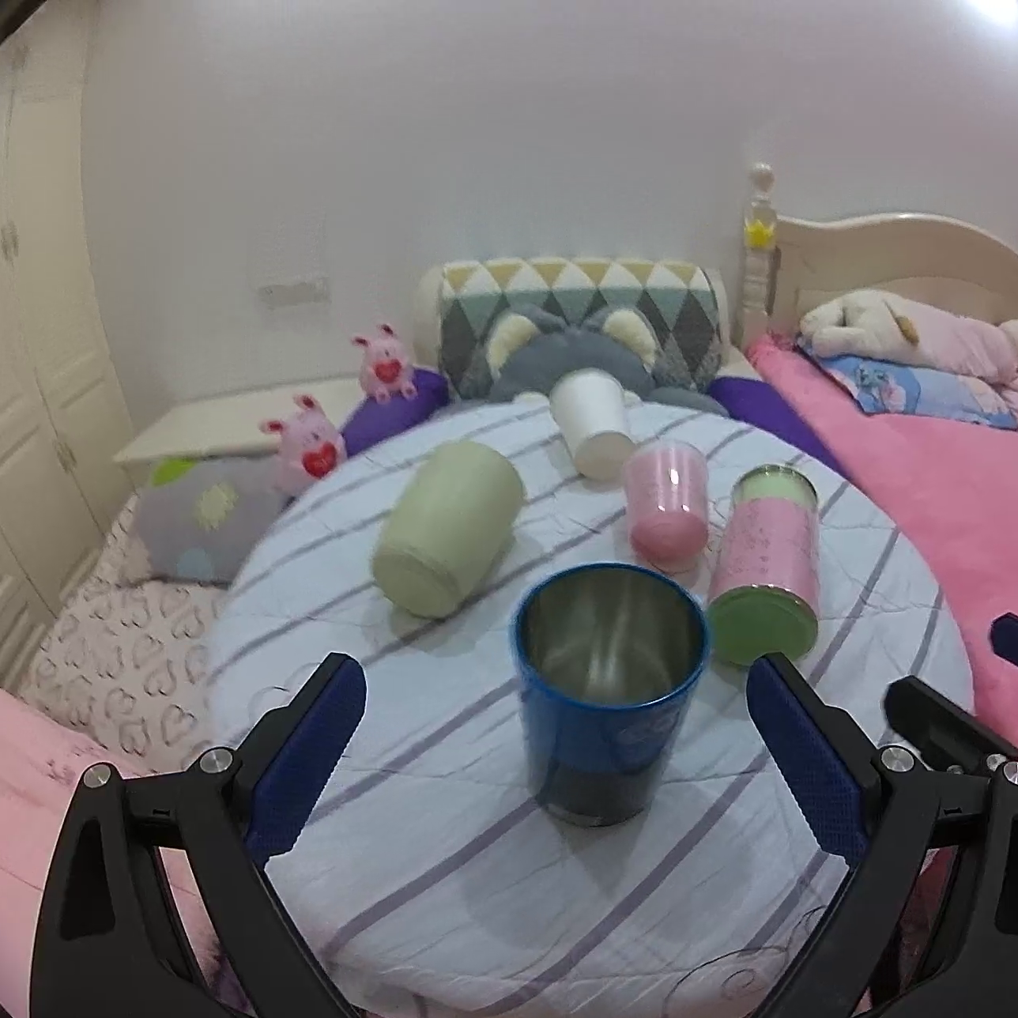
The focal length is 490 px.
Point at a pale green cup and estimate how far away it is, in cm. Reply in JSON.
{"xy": [449, 537], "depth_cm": 27.5}
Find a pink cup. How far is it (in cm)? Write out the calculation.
Location: (666, 507)
Endpoints: (626, 509), (708, 506)
Size in the image = √((708 − 626)² + (509 − 506)²) = 82 px
Physical size ≈ 5.4 cm
Distance from the camera = focal length × physical size ÷ size in the image = 490 × 5.4 ÷ 82 = 32.3 cm
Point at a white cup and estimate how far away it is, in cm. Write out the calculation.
Location: (590, 421)
Endpoints: (561, 435), (628, 419)
Size in the image = √((628 − 561)² + (435 − 419)²) = 69 px
Physical size ≈ 5.8 cm
Distance from the camera = focal length × physical size ÷ size in the image = 490 × 5.8 ÷ 69 = 41.2 cm
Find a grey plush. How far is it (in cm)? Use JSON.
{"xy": [570, 356], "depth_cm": 93.1}
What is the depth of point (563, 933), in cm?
14.5
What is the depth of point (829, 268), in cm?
102.5
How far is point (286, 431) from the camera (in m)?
0.596
